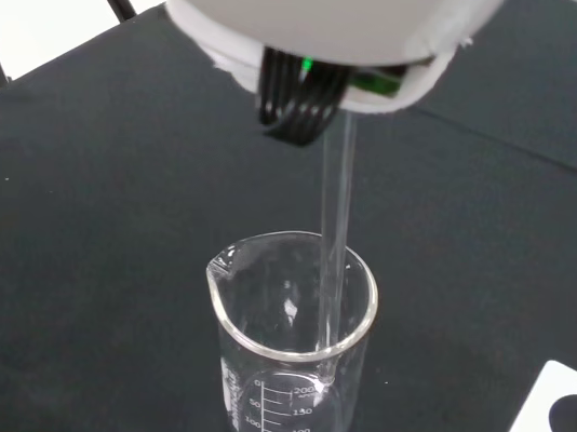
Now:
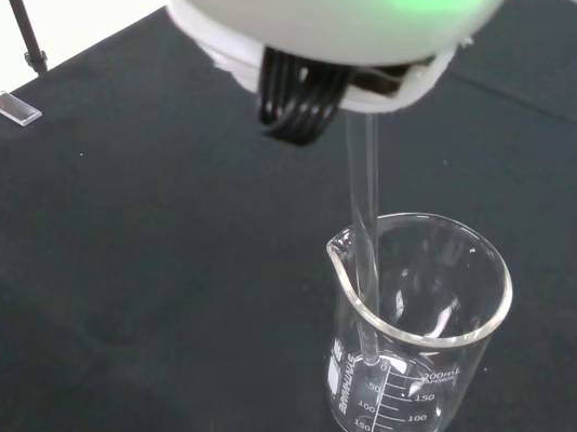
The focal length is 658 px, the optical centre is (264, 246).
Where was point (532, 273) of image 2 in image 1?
[440, 287]
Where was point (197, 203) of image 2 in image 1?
[118, 224]
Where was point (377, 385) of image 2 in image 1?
[257, 400]
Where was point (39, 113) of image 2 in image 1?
out of view
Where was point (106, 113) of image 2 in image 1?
[36, 138]
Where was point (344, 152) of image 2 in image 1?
[268, 172]
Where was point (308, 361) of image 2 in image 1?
[213, 378]
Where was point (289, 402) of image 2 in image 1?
[190, 420]
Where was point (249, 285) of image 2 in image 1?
[162, 305]
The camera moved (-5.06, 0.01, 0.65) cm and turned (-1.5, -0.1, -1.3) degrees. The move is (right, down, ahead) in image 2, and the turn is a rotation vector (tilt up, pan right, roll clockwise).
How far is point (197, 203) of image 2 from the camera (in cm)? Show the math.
Match in image 1: (118, 224)
Lens distortion: small
Without the rotation = (118, 224) rotated by (1.5, 0.1, 1.3) degrees = (120, 203)
Disparity in x = 120 - 197 = -77 px
Pixels from centre = 120 - 264 = -144 px
Depth = (focal length * move right - pixels from centre * move ahead) / disparity = (658 * (-5.06) - (-144) * 0.65) / (-77) = (-3329.48 - (-93.6)) / (-77) = -3235.88 / (-77) = 42.0 cm
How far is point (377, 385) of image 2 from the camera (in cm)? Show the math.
Match in image 1: (257, 400)
Lens distortion: small
Without the rotation = (257, 400) rotated by (1.5, 0.1, 1.3) degrees = (255, 382)
Disparity in x = 255 - 377 = -122 px
Pixels from centre = 255 - 264 = -9 px
Depth = (focal length * move right - pixels from centre * move ahead) / disparity = (658 * (-5.06) - (-9) * 0.65) / (-122) = (-3329.48 - (-5.85)) / (-122) = -3323.63 / (-122) = 27.2 cm
